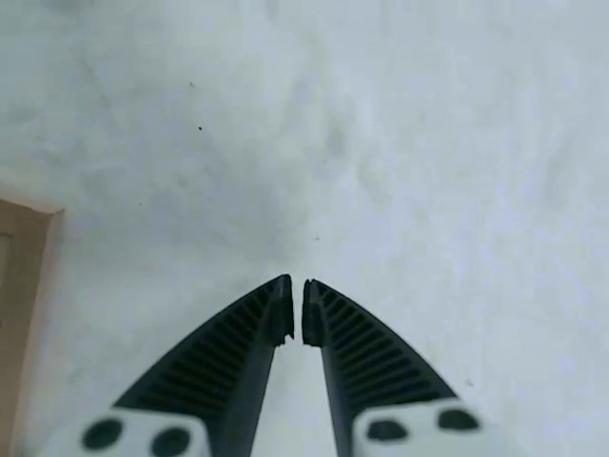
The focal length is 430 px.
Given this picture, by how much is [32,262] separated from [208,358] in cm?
8.1

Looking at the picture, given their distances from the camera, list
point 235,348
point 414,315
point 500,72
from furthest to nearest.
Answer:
1. point 414,315
2. point 500,72
3. point 235,348

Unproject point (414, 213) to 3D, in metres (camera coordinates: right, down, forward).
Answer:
(0.031, -0.005, 0.133)

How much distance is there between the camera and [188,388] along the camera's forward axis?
0.285ft

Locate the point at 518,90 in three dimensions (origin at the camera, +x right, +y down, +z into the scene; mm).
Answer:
(58, -39, 123)

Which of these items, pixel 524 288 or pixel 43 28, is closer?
pixel 43 28

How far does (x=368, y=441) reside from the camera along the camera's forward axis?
71mm

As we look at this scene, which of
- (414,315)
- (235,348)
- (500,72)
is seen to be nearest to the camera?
(235,348)

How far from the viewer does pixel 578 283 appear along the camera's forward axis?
0.14 m

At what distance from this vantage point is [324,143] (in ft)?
0.42

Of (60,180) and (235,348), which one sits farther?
(60,180)

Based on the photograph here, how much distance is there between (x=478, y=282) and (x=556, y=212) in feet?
0.10

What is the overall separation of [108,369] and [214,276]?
5.2cm

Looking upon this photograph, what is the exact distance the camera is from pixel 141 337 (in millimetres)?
146

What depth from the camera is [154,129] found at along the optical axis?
12.7cm

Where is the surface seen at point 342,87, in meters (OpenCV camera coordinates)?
(0.008, -0.041, 0.123)

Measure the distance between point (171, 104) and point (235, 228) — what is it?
0.135ft

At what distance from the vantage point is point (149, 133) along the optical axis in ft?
0.42

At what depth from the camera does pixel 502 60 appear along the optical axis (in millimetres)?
121

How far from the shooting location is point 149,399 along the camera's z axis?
0.271ft

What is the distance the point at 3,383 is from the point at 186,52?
0.427ft

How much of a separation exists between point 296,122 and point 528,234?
80 millimetres

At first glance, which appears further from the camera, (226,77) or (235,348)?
(226,77)
